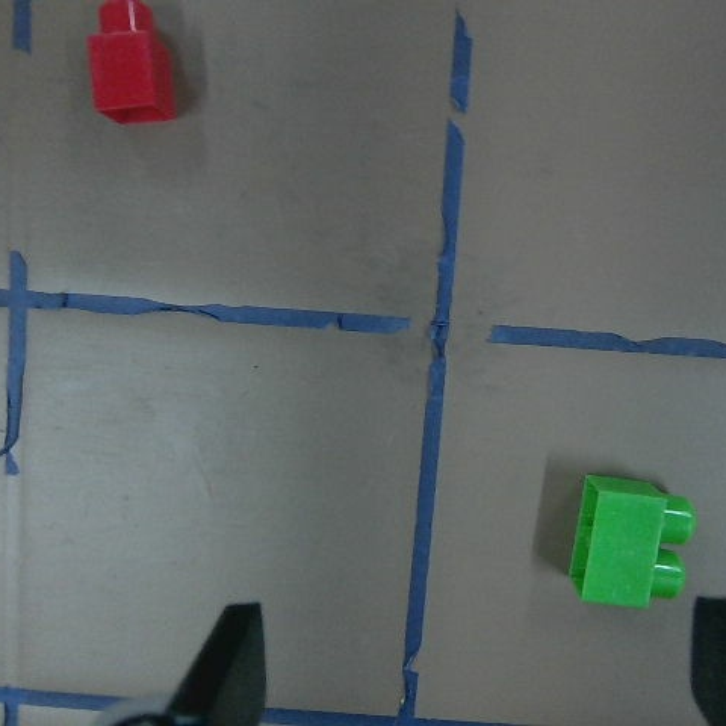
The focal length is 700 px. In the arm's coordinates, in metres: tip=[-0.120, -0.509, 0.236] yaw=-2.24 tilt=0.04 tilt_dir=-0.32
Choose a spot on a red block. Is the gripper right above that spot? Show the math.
Red block: at (132, 74)
Going straight down, the gripper lands at: (451, 441)
Error right in the image ≈ -0.157 m
Error up in the image ≈ 0.196 m
Image right, in the arm's axes = (cos(yaw), sin(yaw)) = (cos(-2.24), sin(-2.24)) = (-0.620, -0.784)
Image up, in the arm's axes = (-sin(yaw), cos(yaw)) = (0.784, -0.620)
Move = error right × image right + error up × image up = -0.157 × (-0.620, -0.784) + 0.196 × (0.784, -0.620) = (0.251, 0.002) m
New position = tip + move = (-0.120, -0.509) + (0.251, 0.002) = (0.131, -0.507) m
Length of the move = √(0.251² + 0.002²) = 0.251 m
Lined up (within 0.02 m)? 0.251 ≥ 0.02, so no
